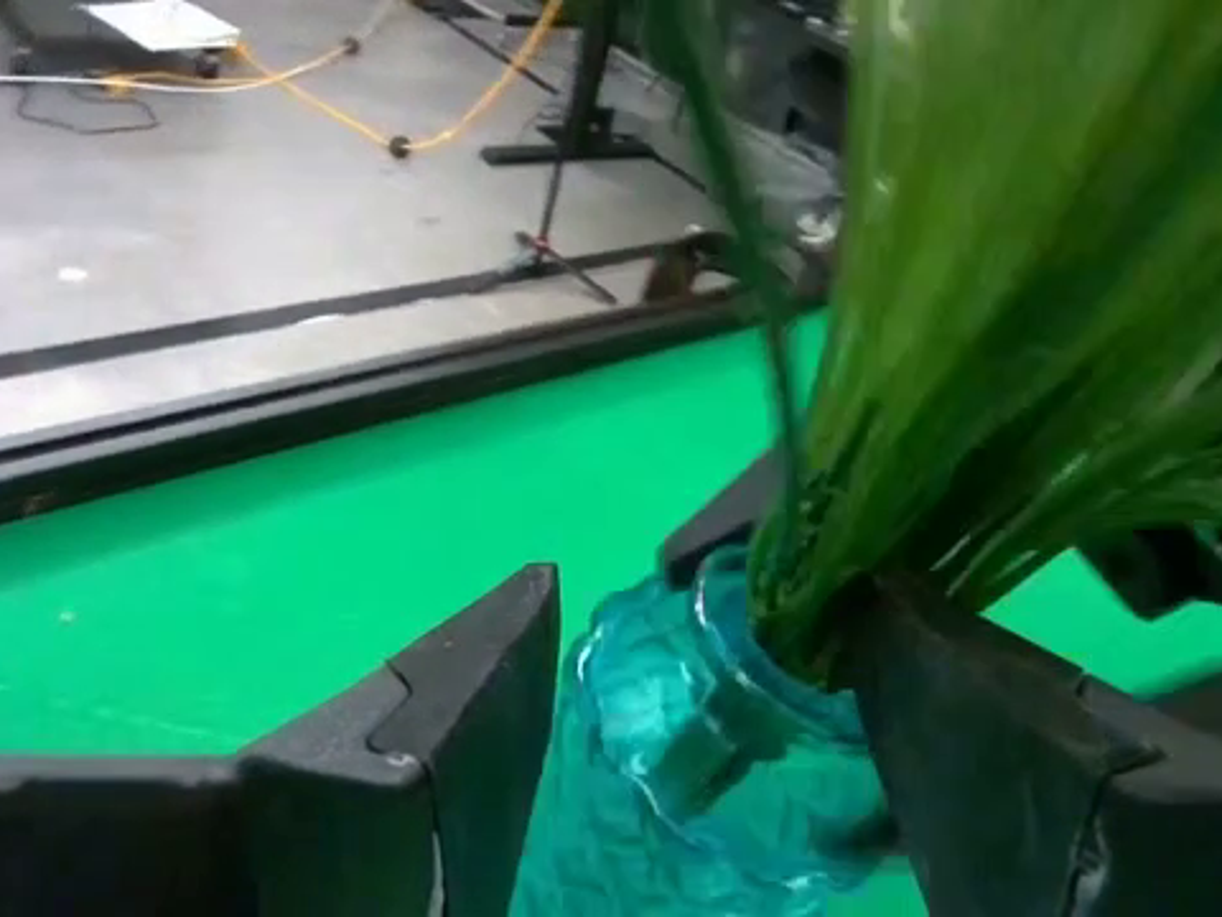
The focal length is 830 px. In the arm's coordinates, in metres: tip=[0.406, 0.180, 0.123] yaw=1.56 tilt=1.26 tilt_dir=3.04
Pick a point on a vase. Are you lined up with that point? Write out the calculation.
Vase: at (709, 801)
Going straight down, the gripper lands at: (650, 683)
Offset right in the image ≈ 0.012 m
Offset up in the image ≈ -0.011 m
Image right, in the arm's axes = (cos(yaw), sin(yaw)) = (cos(1.56), sin(1.56)) = (0.011, 1.000)
Image up, in the arm's axes = (-sin(yaw), cos(yaw)) = (-1.000, 0.011)
Move = offset right * image right + offset up * image up = 0.012 * (0.011, 1.000) + (-0.011) * (-1.000, 0.011) = (0.011, 0.012) m
New position = tip + move = (0.406, 0.180) + (0.011, 0.012) = (0.417, 0.192) m
Distance to move = sqrt(0.011^2 + 0.012^2) = 0.016 m
Lined up (within 0.02 m)? 0.016 < 0.02, so yes
